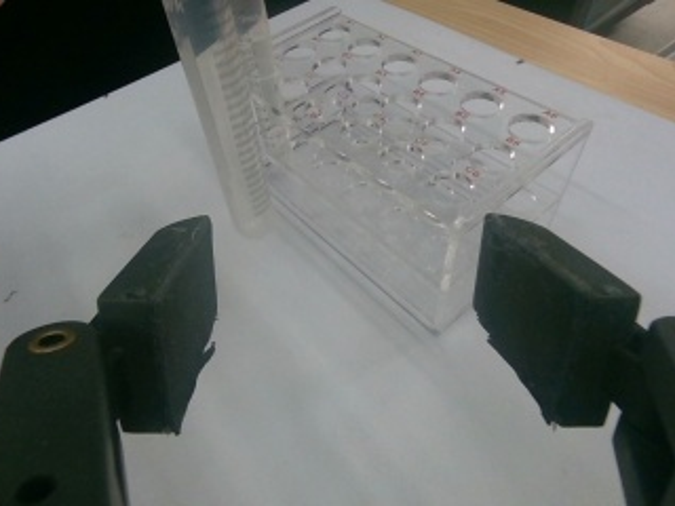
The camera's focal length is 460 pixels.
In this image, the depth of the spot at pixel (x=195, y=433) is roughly 18.8 cm.
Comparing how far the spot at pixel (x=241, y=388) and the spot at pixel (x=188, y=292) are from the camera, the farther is the spot at pixel (x=241, y=388).
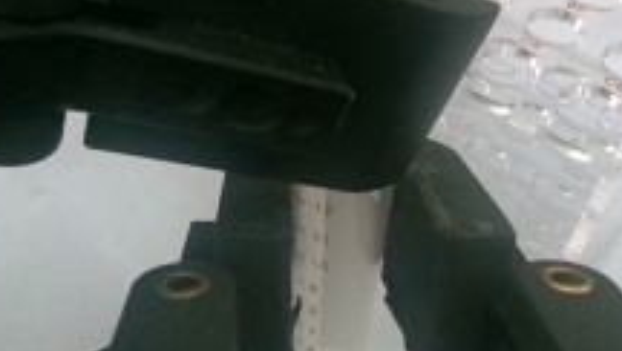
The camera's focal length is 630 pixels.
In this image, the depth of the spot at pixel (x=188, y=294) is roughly 6.8 cm.
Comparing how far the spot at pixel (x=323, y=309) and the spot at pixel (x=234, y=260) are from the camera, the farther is the spot at pixel (x=323, y=309).
